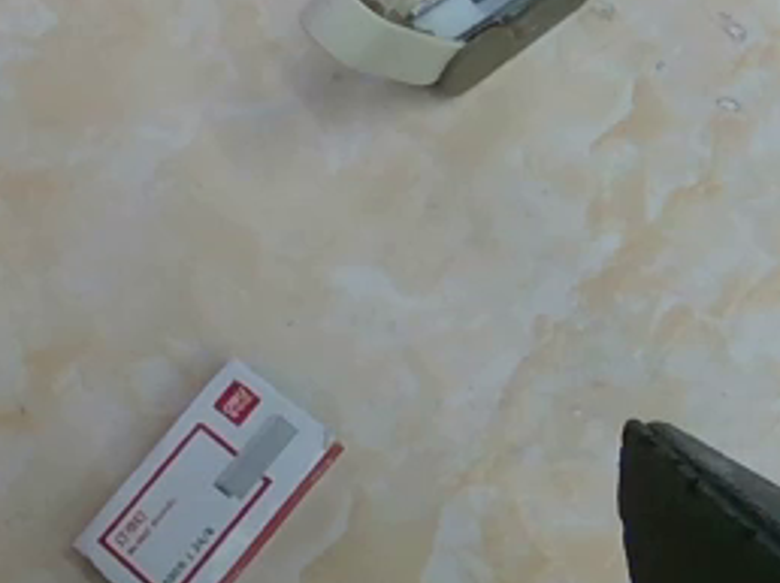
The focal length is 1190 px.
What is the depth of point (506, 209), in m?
0.342
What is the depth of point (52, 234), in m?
0.359
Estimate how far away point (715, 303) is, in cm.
32.7
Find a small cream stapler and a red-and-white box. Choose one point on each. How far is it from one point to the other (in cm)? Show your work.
Small cream stapler: at (442, 31), depth ≈ 33.9 cm
Red-and-white box: at (228, 475), depth ≈ 31.9 cm
Difference in the image plane ≈ 13.9 cm
Depth difference = 33.9 - 31.9 = 2.0 cm
Distance = √(difference in the image plane² + depth difference²) = √(13.9² + 2.0²) = 14.0 cm
